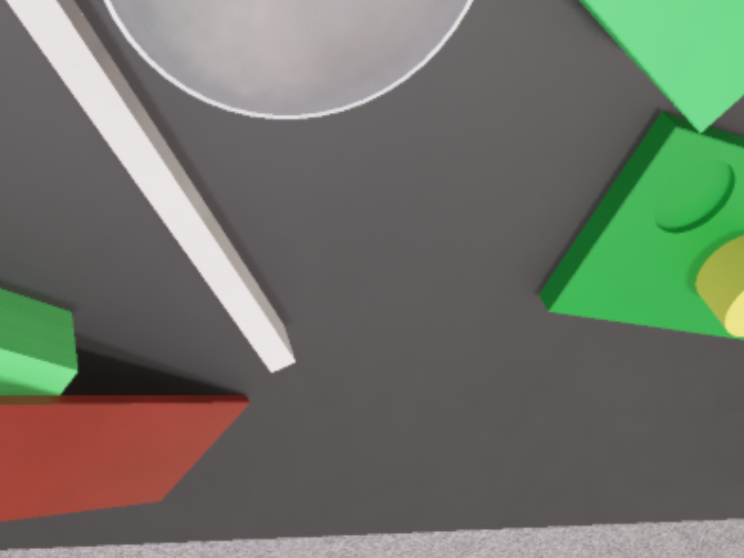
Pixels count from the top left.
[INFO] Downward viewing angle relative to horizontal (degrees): 45
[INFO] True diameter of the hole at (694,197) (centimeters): 3
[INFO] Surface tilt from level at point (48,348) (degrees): 90
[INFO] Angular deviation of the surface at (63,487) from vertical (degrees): 71
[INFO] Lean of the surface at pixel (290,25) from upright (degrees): 55
